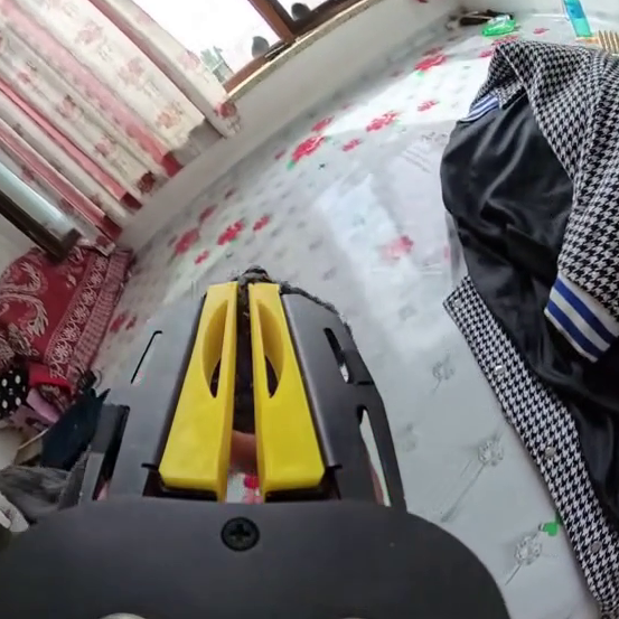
Depth reading at the surface at x=395, y=412?

1.7 feet

Say whether the surface at x=246, y=74 is located less than 9 feet from the camera that shot this. Answer yes or no.

Yes

delta depth the surface at x=176, y=109 vs the surface at x=488, y=307?

3.2 feet

camera to the surface at x=120, y=168 distance pls

5.2 feet

Calculate the distance from the surface at x=246, y=74 to the surface at x=176, y=109.

1.7 feet

Need depth of the surface at x=195, y=74 from the camera.

4.5 feet

